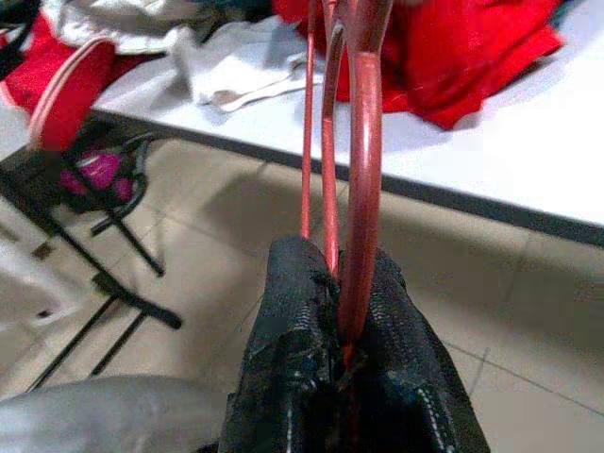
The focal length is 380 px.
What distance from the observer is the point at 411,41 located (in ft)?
0.74

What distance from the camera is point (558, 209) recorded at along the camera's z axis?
0.18 meters

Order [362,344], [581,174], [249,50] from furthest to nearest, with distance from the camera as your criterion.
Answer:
[249,50] → [581,174] → [362,344]

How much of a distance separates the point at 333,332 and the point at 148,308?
3.734 feet

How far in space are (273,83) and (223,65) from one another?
2.09 inches

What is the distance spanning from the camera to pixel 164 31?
16.73 inches

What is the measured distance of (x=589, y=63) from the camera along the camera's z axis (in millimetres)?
252

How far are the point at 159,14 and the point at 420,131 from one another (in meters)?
0.32

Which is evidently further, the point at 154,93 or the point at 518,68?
the point at 154,93

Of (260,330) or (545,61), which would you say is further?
(545,61)

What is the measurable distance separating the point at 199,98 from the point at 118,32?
18.5 cm

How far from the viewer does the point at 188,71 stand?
1.128 ft

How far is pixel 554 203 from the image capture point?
0.19 meters

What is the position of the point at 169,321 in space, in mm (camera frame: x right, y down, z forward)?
(-356, 276, 1036)

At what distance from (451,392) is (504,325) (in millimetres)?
920

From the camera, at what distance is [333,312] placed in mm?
65

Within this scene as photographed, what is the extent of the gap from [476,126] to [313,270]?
20.5 centimetres

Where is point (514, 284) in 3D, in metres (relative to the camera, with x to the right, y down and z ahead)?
(0.503, 0.150, 0.884)

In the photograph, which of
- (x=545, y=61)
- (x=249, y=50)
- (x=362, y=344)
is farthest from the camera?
(x=249, y=50)

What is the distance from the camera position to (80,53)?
1.319ft

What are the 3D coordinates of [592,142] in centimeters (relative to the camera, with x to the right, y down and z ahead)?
(16.1, -4.2, 20.8)

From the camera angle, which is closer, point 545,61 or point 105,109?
point 545,61

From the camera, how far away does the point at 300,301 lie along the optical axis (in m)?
0.06
